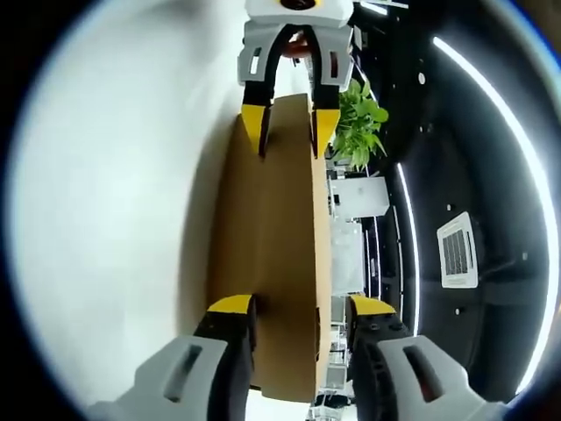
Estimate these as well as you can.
Find which of the surface at (x=334, y=71) and the surface at (x=236, y=334) lies farther from the camera. Use a full sentence.
Checking the surface at (x=334, y=71) against the surface at (x=236, y=334), the farther from the camera turns out to be the surface at (x=334, y=71).
Is the surface at (x=223, y=187) in front of the surface at (x=435, y=310), as seen from the camera?
Yes
Quick one: depth of the surface at (x=357, y=89)? Use a full sentence.
From where the picture was taken, the surface at (x=357, y=89) is about 20.9in away.
Between the surface at (x=236, y=334) and the surface at (x=334, y=71), how far is it? Use a full sentence.
The distance separating the surface at (x=334, y=71) and the surface at (x=236, y=334) is roughly 7.7in.
